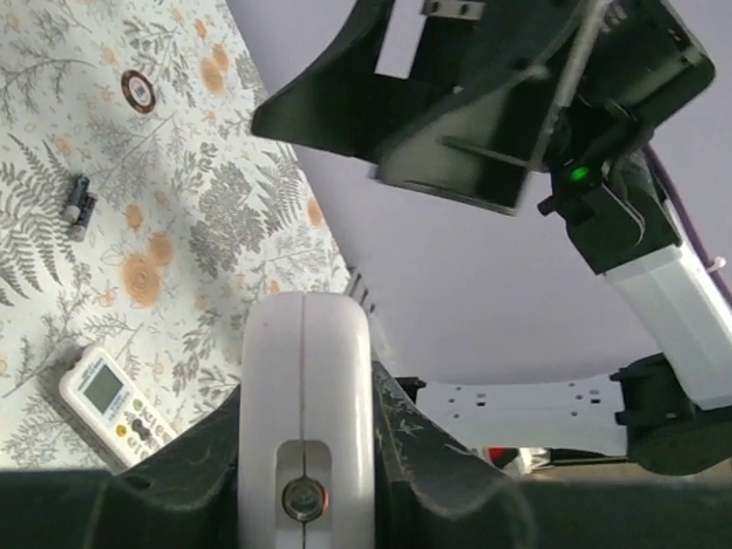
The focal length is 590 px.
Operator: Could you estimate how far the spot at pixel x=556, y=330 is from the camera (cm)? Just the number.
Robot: 90.8
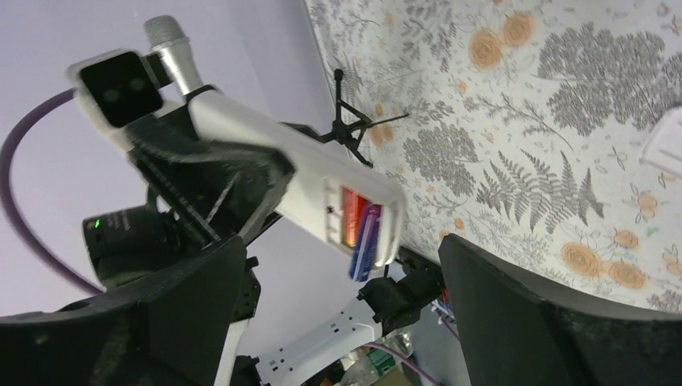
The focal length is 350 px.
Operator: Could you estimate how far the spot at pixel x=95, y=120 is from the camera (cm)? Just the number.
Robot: 23.0
